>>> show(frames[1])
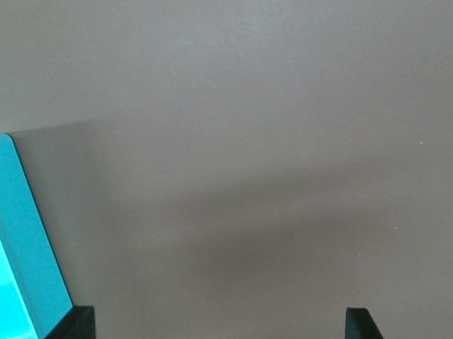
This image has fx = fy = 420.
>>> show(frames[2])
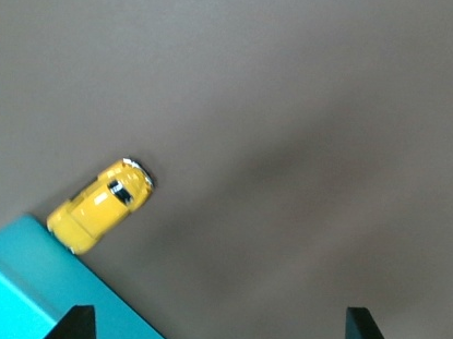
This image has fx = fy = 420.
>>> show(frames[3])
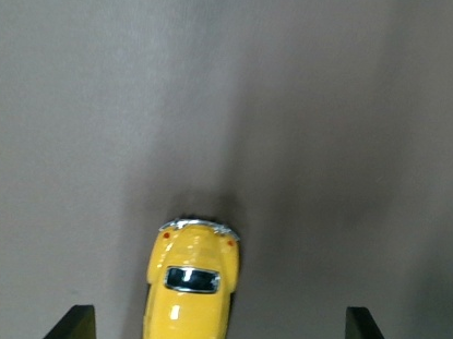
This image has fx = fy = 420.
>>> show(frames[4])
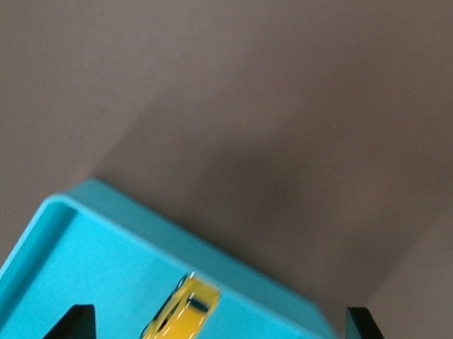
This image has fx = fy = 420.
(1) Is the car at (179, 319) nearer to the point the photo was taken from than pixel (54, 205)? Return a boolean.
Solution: False
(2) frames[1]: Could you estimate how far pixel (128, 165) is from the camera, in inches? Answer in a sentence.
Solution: The camera is 21.5 inches from pixel (128, 165).
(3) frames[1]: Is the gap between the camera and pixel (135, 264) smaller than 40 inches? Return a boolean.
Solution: True
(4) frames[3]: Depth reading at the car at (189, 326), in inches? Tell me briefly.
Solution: Estimated at 8.0 inches.
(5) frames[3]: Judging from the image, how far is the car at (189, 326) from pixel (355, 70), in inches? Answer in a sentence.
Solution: I'd say 5.8 inches.
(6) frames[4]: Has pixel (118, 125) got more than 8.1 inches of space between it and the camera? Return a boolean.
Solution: True
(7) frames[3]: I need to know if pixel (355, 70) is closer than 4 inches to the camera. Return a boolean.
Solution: False
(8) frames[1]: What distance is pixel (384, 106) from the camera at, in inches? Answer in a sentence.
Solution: The depth is 19.9 inches.
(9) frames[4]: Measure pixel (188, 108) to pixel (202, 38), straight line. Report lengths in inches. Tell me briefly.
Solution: About 2.7 inches, straight-line.
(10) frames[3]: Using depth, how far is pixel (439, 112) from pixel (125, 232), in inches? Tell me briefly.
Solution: Approximately 6.9 inches.
